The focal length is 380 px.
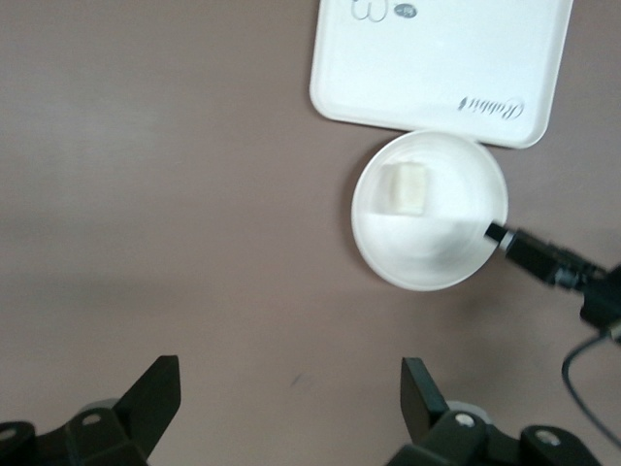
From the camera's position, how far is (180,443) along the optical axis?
0.49 m

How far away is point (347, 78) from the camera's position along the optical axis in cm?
45.3

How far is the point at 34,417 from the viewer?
470mm

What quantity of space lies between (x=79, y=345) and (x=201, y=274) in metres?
0.18

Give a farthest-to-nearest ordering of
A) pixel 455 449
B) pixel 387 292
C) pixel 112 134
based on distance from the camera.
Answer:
pixel 387 292
pixel 112 134
pixel 455 449

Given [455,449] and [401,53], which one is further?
[401,53]

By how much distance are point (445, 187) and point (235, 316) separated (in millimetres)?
317

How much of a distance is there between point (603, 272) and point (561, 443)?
1.120 ft

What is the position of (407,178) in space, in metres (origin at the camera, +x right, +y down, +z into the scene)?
(0.110, -0.070, 0.443)

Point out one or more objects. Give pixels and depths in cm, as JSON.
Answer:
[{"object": "bun", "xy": [406, 187], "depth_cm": 44.3}, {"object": "plate", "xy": [456, 243], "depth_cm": 49.6}]

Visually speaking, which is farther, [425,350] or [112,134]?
[425,350]

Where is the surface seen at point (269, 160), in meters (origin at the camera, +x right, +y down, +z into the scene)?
(-0.054, -0.093, 0.458)

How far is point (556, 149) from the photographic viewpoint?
0.49 meters

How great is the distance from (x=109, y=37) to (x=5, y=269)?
29.7 centimetres

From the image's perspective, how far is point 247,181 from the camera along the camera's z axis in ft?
1.50

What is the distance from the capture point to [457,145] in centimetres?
46.5

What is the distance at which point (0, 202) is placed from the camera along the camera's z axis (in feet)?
1.42

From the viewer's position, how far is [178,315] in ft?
1.55
